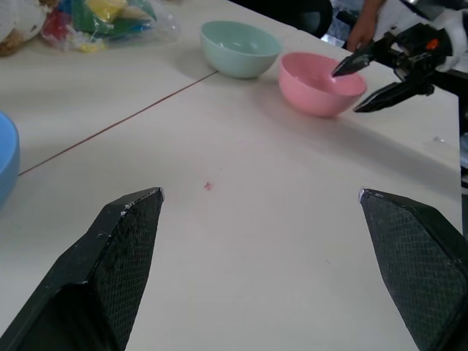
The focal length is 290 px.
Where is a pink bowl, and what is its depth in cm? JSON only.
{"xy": [322, 82], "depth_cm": 43.9}
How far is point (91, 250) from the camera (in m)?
0.061
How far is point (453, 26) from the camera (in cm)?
29.4
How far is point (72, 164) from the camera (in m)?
0.256
